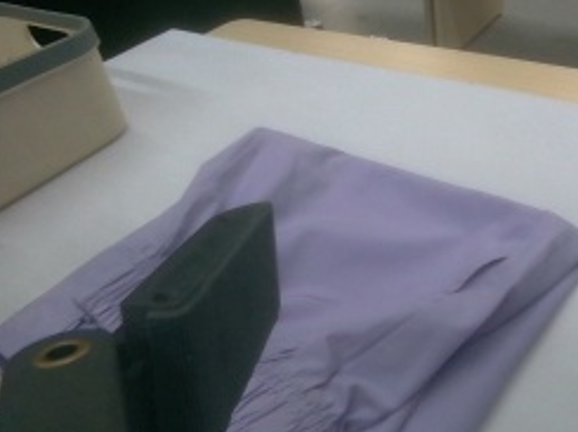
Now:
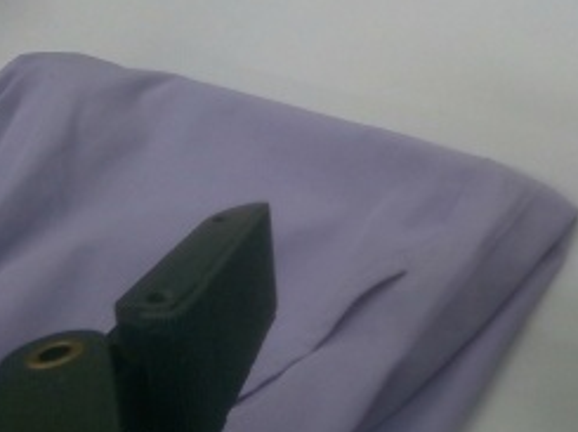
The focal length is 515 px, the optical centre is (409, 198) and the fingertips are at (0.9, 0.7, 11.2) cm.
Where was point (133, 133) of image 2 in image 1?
[323, 179]
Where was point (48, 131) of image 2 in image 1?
[278, 170]
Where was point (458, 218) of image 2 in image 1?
[533, 236]
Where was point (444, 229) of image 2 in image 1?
[523, 241]
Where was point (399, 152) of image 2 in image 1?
[495, 204]
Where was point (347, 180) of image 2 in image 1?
[461, 217]
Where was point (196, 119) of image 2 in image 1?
[361, 176]
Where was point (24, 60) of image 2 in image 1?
[258, 130]
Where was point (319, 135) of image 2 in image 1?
[444, 191]
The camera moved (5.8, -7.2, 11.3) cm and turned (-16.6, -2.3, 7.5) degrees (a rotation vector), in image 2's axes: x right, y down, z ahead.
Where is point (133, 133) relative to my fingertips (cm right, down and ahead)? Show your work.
In image 1: (323, 179)
Lens distortion: small
Corrected for the turn = (323, 179) rotated by (16.6, 2.3, -7.5) degrees = (328, 36)
Parallax in x = 328 - 133 = 195 px
Pixels from centre = 328 - 409 = -81 px
Depth = (focal length × move right - pixels from centre × move ahead) / parallax = (515 × 5.8 - (-81) × 11.3) / 195 = (2987 - (-915.3)) / 195 = 3902.3 / 195 = 20.0 cm
Right of the camera = (x - centre x) × depth / focal length = (133 - 409) × 20.0 / 515 = -10.7 cm
Down from the camera = (y - centre y) × depth / focal length = (133 - 198) × 20.0 / 515 = -2.5 cm
From the fingertips = (right, down, depth) - fingertips = (-10.7, -2.5, 20.0) - (0.9, 0.7, 11.2) = (-11.6, -3.2, 8.8) cm
Would closing now pinch that exact spot? no
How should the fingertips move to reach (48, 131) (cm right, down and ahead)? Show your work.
In image 1: (278, 170)
Lens distortion: small
Corrected for the turn = (278, 170) rotated by (16.6, 2.3, -7.5) degrees = (281, 32)
Parallax in x = 281 - 48 = 233 px
Pixels from centre = 281 - 409 = -128 px
Depth = (focal length × move right - pixels from centre × move ahead) / parallax = (515 × 5.8 - (-128) × 11.3) / 233 = (2987 - (-1446.4)) / 233 = 4433.4 / 233 = 19.0 cm
Right of the camera ≈ -13.5 cm
Down from the camera ≈ -2.5 cm
From the fingertips = (right, down, depth) - fingertips = (-13.5, -2.5, 19.0) - (0.9, 0.7, 11.2) = (-14.4, -3.2, 7.8) cm
Would closing now pinch that exact spot? no
